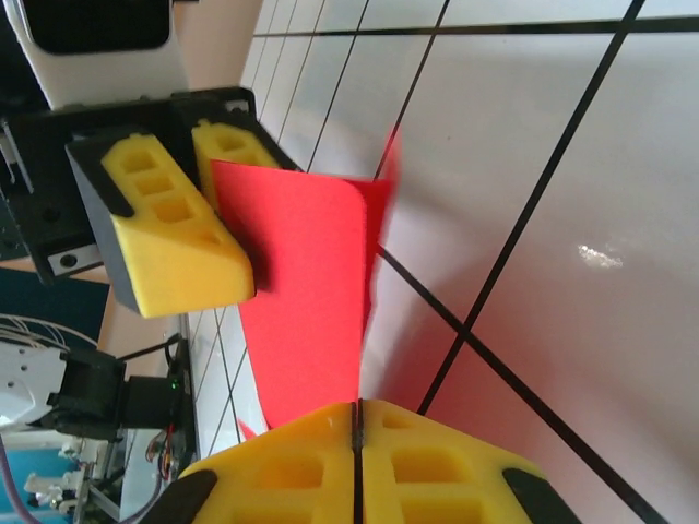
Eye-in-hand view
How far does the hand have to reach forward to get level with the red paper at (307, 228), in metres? 0.026
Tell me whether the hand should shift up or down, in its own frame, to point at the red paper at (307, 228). up
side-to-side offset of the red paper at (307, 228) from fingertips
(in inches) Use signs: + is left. +0.5
